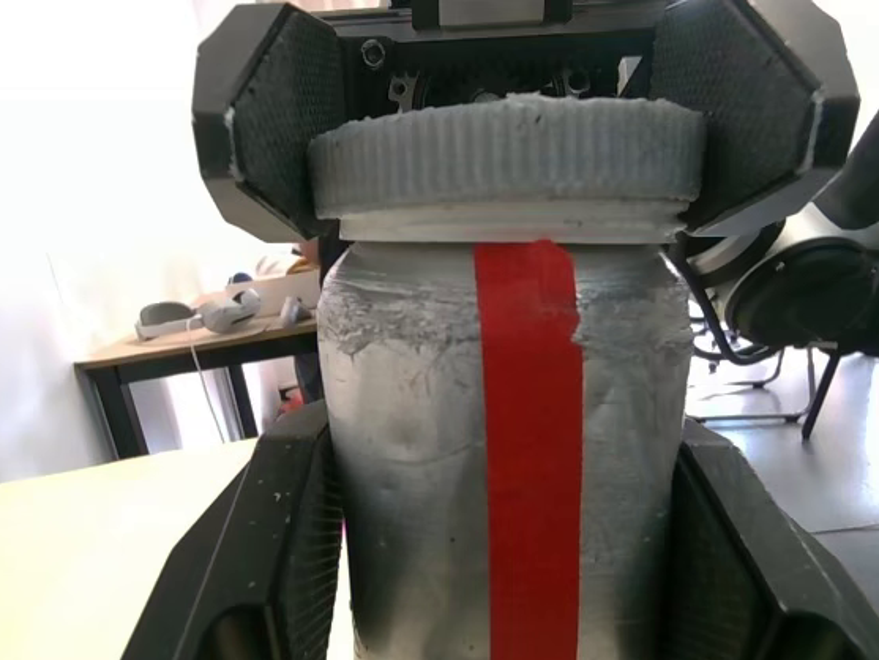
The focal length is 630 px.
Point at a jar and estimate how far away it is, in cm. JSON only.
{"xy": [494, 521], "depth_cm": 6.7}
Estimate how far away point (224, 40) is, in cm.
6.8
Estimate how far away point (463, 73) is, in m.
0.105
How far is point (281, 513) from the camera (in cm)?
6.9
